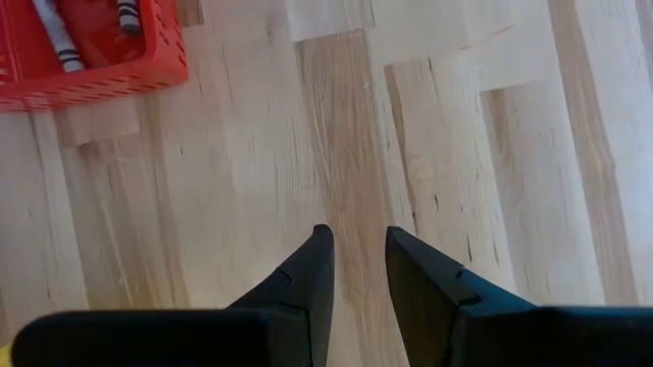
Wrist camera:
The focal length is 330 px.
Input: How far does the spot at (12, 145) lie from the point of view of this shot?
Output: 17.3 cm
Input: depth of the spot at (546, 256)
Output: 17.1 cm
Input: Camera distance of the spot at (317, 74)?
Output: 17.2 cm
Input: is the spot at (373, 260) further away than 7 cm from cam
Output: Yes
